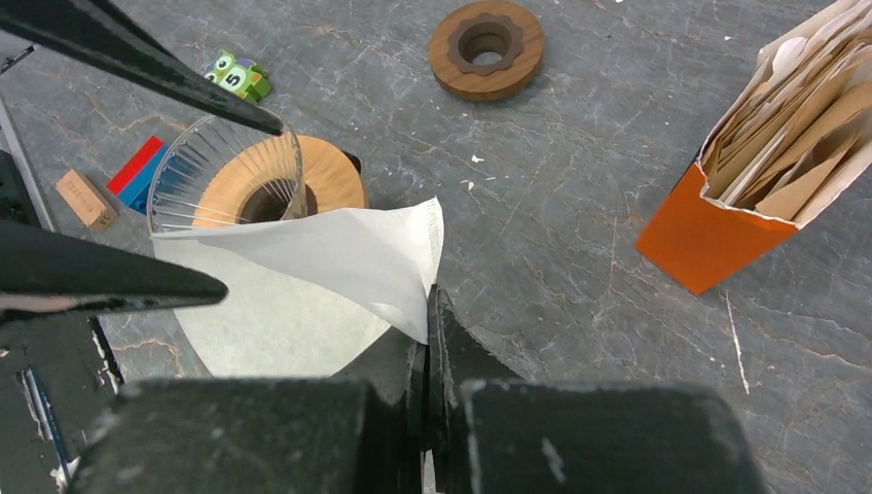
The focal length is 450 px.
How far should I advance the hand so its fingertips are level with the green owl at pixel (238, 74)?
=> 32.8 centimeters
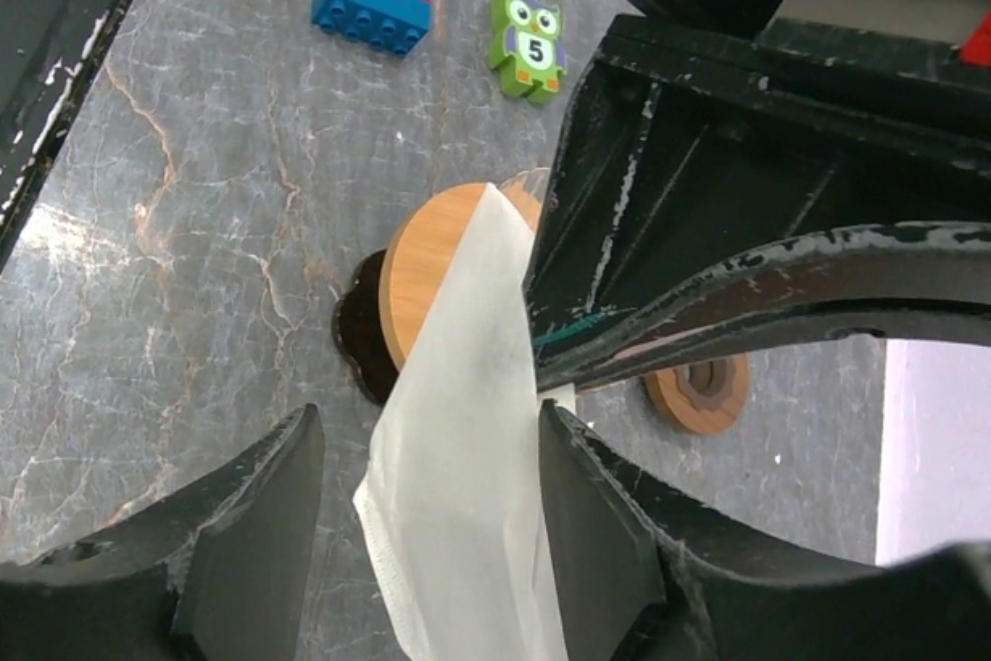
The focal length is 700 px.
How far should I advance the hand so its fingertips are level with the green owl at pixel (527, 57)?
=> 36.3 centimeters
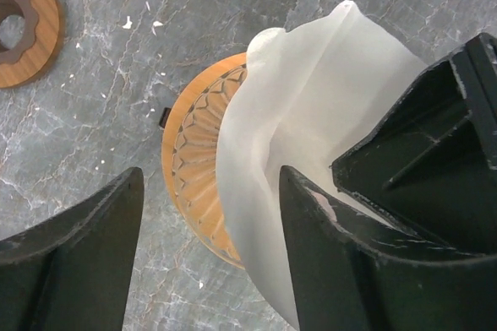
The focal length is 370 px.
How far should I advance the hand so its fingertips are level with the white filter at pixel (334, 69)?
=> 3.6 centimeters
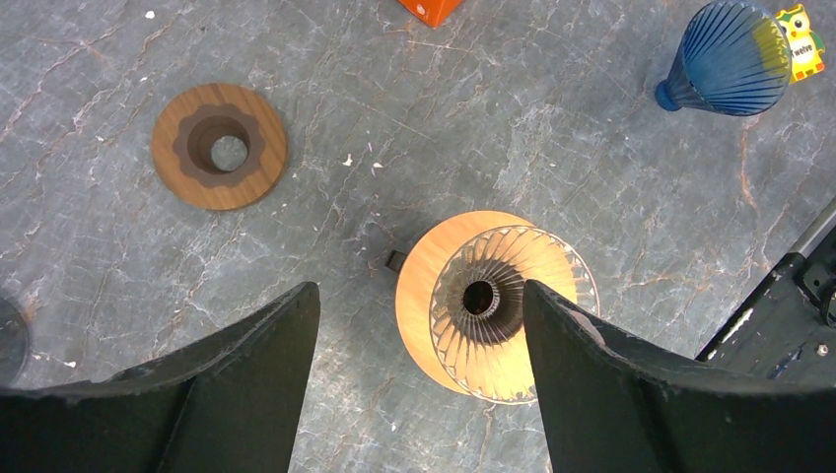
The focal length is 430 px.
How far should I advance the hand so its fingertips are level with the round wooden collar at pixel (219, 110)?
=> 20.5 centimeters
